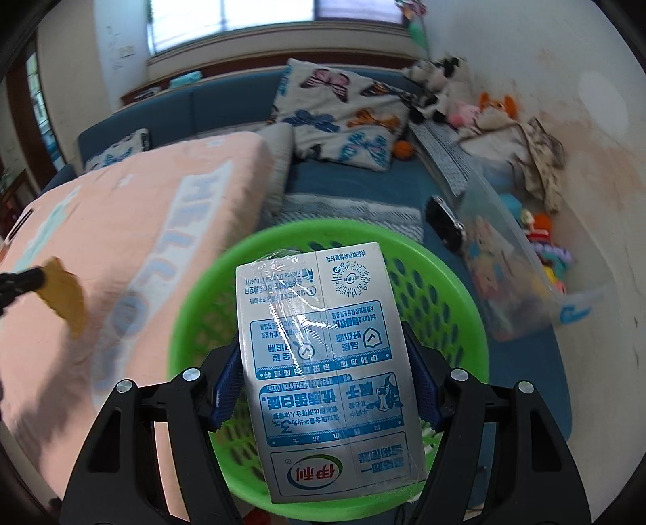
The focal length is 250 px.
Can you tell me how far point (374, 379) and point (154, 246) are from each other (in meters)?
0.298

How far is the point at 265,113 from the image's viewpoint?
3.301 feet

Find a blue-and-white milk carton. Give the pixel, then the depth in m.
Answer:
(327,363), 0.084 m

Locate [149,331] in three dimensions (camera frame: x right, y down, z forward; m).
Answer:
(-0.169, 0.069, 0.189)

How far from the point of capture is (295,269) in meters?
0.100

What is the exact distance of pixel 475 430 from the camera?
4.6 cm

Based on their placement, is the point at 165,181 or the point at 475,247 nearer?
the point at 165,181

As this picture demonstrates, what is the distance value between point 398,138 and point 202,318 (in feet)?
3.512

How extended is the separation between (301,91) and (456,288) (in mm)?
1023

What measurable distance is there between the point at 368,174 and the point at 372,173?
0.059ft

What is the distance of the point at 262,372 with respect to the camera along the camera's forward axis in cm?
8.3

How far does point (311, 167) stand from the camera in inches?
36.26

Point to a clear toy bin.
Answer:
(525,258)

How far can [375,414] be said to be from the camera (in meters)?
0.075

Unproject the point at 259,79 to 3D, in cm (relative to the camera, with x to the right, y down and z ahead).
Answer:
(-30.4, -83.6, 90.0)

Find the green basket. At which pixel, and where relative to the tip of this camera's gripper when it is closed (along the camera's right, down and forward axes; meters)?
(451, 291), offset (0.117, -0.008, 0.079)

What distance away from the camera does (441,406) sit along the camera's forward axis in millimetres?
62

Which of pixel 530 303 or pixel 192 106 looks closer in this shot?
pixel 530 303

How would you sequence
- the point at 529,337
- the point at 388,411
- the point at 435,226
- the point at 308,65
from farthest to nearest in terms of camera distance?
the point at 308,65, the point at 435,226, the point at 529,337, the point at 388,411

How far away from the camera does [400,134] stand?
96.9cm
